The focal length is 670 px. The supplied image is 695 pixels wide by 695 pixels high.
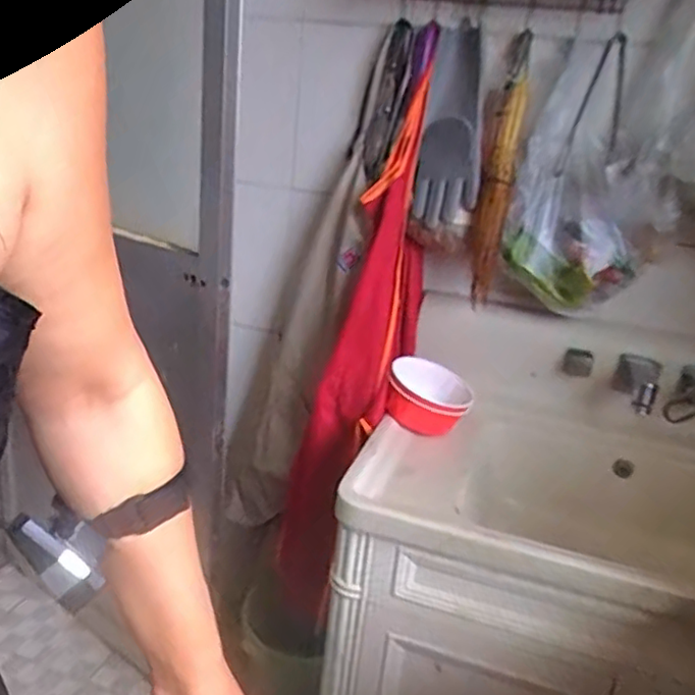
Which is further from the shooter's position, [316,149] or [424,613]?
[316,149]

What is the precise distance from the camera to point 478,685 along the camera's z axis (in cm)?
94.2

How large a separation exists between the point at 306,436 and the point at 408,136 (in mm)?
575

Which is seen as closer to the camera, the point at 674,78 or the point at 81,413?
the point at 81,413

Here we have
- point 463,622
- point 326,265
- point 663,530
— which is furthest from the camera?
point 326,265

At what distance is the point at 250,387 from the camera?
1.413 meters

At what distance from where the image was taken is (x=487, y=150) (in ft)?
3.728

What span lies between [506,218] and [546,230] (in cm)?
7.3

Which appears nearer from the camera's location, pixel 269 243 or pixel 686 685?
pixel 686 685

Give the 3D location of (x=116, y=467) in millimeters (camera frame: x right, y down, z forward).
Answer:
(-153, 79, 447)

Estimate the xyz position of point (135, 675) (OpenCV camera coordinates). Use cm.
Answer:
(-47.1, 72.6, 149.1)

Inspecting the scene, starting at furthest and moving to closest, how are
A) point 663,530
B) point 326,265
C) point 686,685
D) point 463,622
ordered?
point 326,265 > point 663,530 > point 463,622 > point 686,685

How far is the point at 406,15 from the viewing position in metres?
1.178

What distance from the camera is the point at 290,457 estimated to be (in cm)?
130.8

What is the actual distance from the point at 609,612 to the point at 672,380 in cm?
43.9

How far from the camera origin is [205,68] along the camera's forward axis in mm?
1030

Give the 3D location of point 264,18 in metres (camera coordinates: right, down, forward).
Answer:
(-0.162, -0.643, 1.317)

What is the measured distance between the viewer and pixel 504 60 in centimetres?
114.2

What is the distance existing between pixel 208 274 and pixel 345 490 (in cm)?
44.8

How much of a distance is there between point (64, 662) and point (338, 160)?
1.260 metres

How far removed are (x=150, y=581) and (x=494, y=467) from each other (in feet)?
2.924

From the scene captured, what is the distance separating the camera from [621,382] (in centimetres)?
115.5

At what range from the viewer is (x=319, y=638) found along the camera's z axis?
4.251 feet
